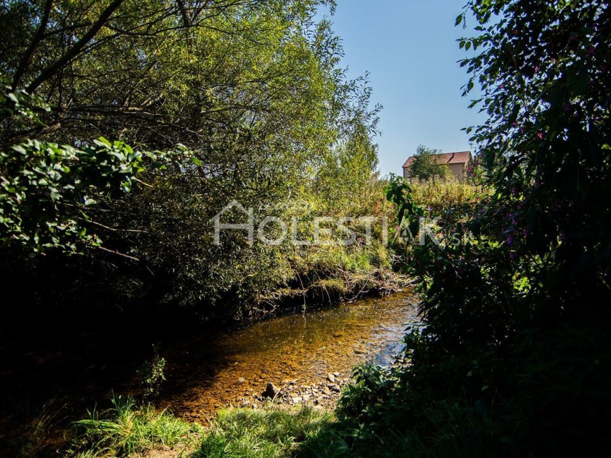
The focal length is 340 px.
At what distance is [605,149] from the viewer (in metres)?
1.52

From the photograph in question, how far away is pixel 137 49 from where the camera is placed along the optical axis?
16.0 feet

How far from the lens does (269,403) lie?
5.01 metres

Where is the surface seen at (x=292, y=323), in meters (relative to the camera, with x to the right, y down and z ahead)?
(-0.28, 2.31, 8.26)

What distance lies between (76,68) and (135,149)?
1.35 metres

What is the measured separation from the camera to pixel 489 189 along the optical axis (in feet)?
10.6

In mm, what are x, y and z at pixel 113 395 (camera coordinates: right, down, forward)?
(-2665, 2352, 5040)

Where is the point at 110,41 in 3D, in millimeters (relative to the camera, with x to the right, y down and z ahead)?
(-2501, -2441, 4658)

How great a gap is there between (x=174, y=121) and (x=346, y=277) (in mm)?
6675

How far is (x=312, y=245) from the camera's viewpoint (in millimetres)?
8357

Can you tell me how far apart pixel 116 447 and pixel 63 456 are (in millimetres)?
550

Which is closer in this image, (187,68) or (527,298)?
(527,298)

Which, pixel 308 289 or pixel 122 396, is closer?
pixel 122 396

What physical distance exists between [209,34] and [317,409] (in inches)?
208

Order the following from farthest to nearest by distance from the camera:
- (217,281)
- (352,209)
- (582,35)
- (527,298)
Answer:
(352,209)
(217,281)
(527,298)
(582,35)

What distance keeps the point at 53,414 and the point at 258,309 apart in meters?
4.38

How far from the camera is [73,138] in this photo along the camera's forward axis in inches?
202

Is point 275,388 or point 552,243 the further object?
point 275,388

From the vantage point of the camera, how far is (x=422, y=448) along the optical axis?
1989 mm

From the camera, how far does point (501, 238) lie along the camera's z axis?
232 centimetres

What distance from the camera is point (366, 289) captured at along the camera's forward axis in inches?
397

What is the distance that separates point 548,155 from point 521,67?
0.89 metres

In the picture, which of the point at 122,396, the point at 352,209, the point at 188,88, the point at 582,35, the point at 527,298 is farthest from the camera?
the point at 352,209
